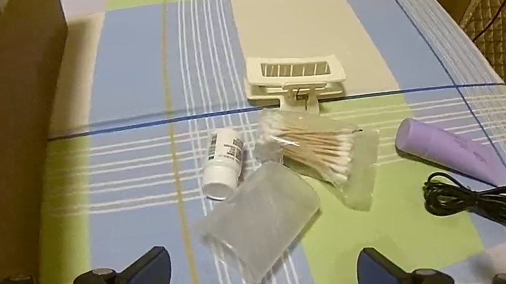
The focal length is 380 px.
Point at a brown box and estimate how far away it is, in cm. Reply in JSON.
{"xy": [6, 104], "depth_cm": 20.0}
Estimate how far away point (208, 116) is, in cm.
31.1
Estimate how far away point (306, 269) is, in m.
0.246
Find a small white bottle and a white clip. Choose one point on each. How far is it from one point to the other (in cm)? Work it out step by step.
Small white bottle: pixel (223, 163), depth ≈ 26.0 cm
White clip: pixel (296, 77), depth ≈ 30.9 cm
Offset across the image ≈ 9.0 cm
Depth offset = 30.9 - 26.0 = 4.9 cm
Total distance = √(offset across the image² + depth offset²) = √(9.0² + 4.9²) = 10.2 cm
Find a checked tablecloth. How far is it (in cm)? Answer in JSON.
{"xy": [289, 9], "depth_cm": 40.8}
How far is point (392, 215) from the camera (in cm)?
27.6
